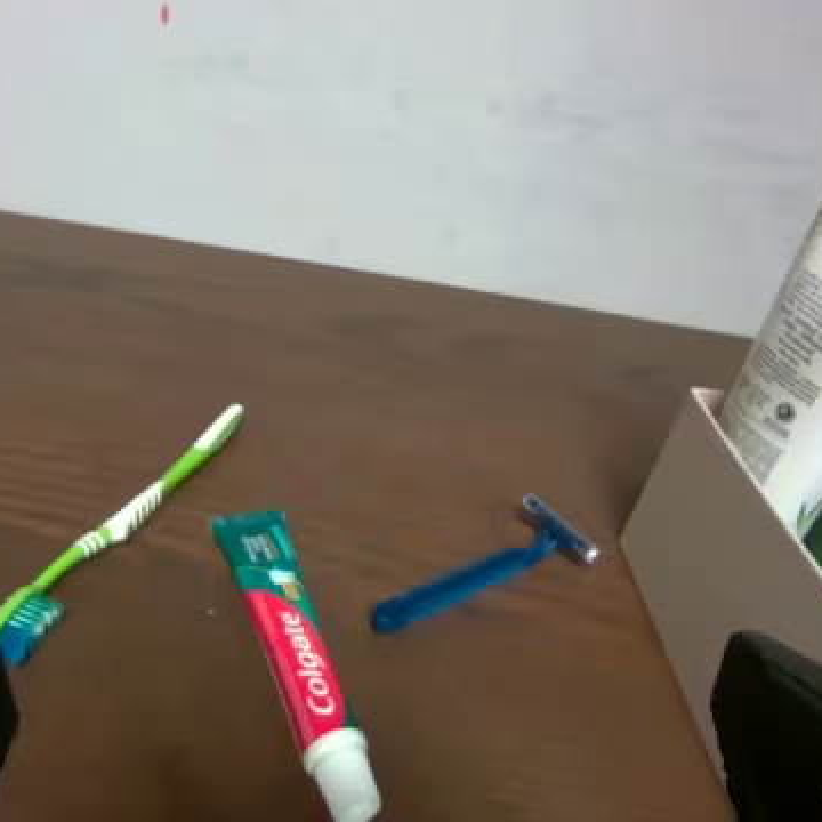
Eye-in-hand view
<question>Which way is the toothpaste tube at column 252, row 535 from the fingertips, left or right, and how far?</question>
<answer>Left: 40 millimetres</answer>
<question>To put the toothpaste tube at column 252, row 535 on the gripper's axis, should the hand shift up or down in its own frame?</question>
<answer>Down</answer>
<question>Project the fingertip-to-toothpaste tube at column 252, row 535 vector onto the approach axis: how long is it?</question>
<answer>About 196 millimetres</answer>
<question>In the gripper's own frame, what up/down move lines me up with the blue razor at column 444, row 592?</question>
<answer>Down: 137 millimetres</answer>
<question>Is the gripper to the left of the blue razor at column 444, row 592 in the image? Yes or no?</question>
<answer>Yes</answer>
